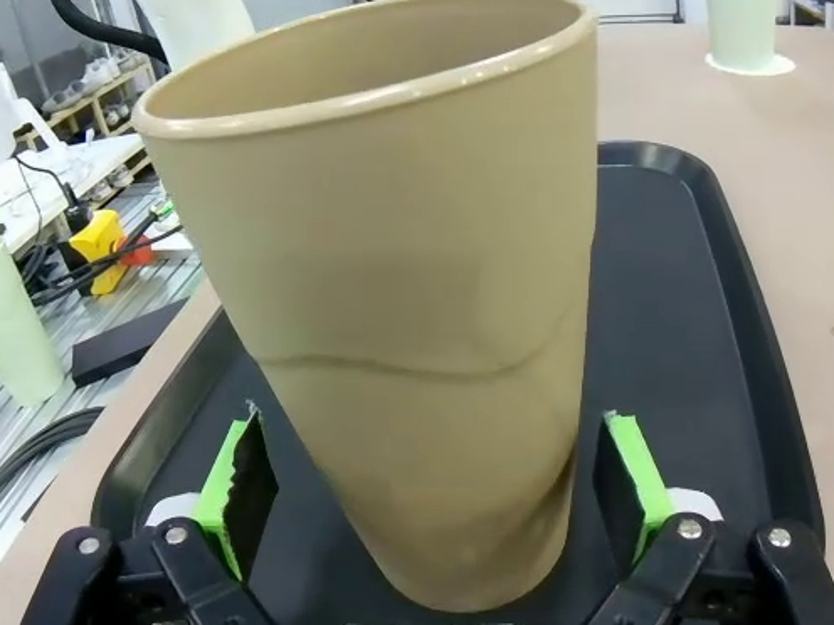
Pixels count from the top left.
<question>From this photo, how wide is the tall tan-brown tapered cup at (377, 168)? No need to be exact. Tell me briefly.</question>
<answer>Probably around 7 cm.</answer>
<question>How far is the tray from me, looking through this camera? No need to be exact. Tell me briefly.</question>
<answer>The camera is 24 cm from the tray.</answer>
